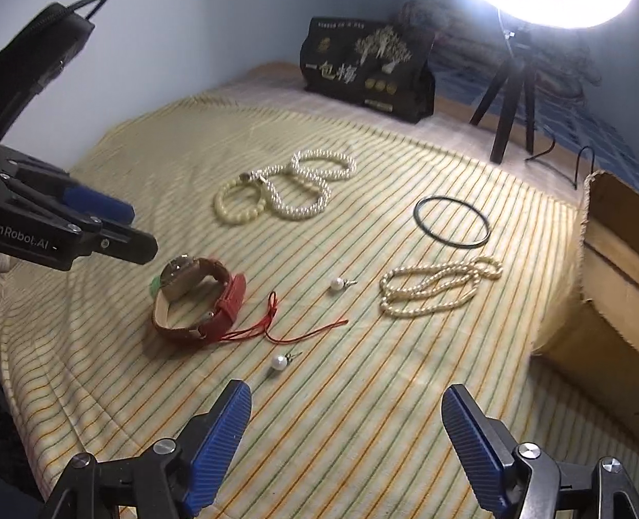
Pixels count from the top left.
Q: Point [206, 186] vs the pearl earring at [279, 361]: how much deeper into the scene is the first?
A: 130 mm
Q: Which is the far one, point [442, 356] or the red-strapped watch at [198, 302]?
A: the red-strapped watch at [198, 302]
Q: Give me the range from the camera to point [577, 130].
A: 619 mm
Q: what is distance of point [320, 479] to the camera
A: 124 mm
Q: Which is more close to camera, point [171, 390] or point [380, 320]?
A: point [171, 390]
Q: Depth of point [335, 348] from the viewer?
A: 175 mm
